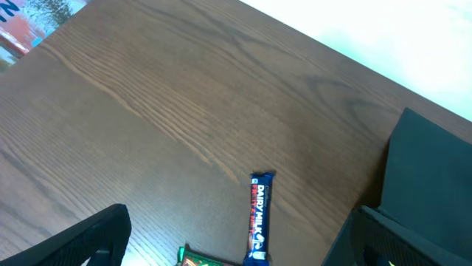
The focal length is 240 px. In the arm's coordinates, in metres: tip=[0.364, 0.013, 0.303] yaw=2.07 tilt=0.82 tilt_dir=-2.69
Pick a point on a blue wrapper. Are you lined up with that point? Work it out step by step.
Blue wrapper: pixel (261, 179)
Going straight down, the gripper lands at: (226, 223)
Error right in the image ≈ 0.056 m
Error up in the image ≈ 0.067 m
Image right, in the arm's axes = (cos(yaw), sin(yaw)) = (cos(2.07), sin(2.07)) = (-0.479, 0.878)
Image up, in the arm's axes = (-sin(yaw), cos(yaw)) = (-0.878, -0.479)
Move = error right × image right + error up × image up = 0.056 × (-0.479, 0.878) + 0.067 × (-0.878, -0.479) = (-0.086, 0.017) m
New position = tip + move = (0.364, 0.013) + (-0.086, 0.017) = (0.278, 0.030) m
Length of the move = √((-0.086)² + 0.017²) = 0.088 m
Lined up (within 0.02 m)? 0.088 ≥ 0.02, so no
